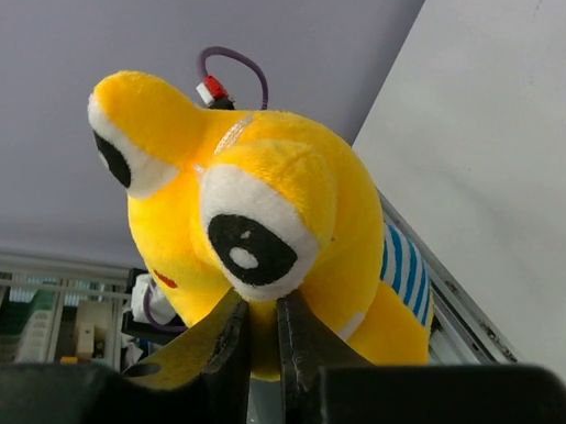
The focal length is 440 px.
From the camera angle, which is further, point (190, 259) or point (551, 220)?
point (551, 220)

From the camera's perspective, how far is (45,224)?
2.487 ft

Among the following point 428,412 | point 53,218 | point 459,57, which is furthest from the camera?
point 53,218

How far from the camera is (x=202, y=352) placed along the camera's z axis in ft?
0.266

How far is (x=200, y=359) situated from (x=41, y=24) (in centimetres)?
65.4

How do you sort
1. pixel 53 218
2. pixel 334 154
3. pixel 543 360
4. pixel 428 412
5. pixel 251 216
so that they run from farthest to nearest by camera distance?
pixel 53 218, pixel 543 360, pixel 334 154, pixel 251 216, pixel 428 412

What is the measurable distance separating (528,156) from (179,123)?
0.424 meters

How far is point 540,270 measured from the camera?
413 mm

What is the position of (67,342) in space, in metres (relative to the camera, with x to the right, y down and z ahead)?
(-1.501, 0.907, 2.968)

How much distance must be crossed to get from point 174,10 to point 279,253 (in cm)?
59.6

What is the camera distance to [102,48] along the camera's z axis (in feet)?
2.025

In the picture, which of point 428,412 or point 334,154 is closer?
point 428,412

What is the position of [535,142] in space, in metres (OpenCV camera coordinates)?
(0.260, -0.072, 0.446)

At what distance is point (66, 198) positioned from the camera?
738 millimetres

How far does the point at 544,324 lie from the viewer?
0.398 m

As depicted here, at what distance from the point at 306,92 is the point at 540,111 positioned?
36.8cm

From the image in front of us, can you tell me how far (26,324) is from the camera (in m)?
2.951

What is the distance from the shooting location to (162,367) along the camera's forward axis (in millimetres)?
72

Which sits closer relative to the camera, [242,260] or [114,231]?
[242,260]

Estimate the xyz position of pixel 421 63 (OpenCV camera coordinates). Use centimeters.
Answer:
(20.3, -21.8, 64.2)

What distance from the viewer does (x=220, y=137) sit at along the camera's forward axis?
13.9 cm

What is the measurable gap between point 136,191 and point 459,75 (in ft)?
1.746

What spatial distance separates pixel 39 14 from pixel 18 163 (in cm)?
23.4
